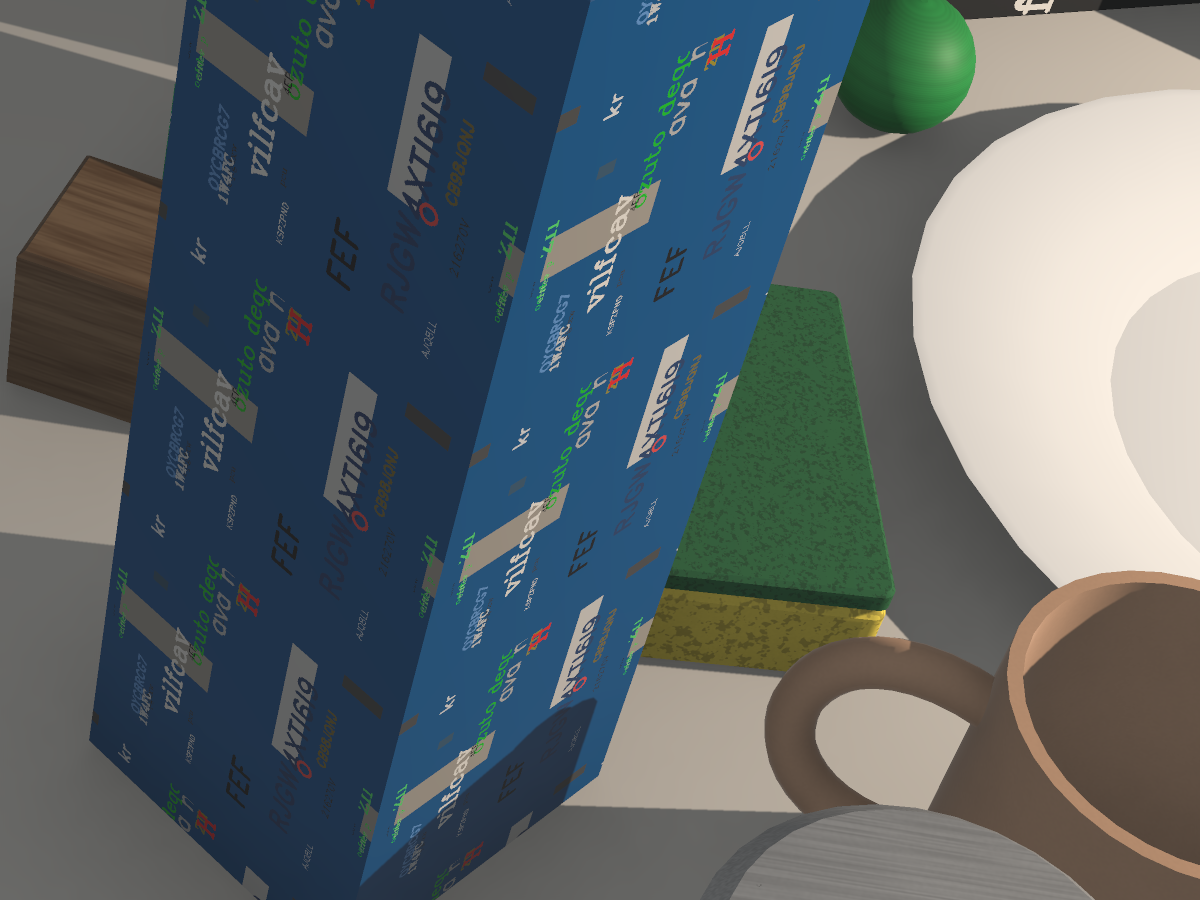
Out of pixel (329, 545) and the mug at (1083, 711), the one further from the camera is the mug at (1083, 711).
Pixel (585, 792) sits 520 mm from the camera.
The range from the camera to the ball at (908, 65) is 682 mm.
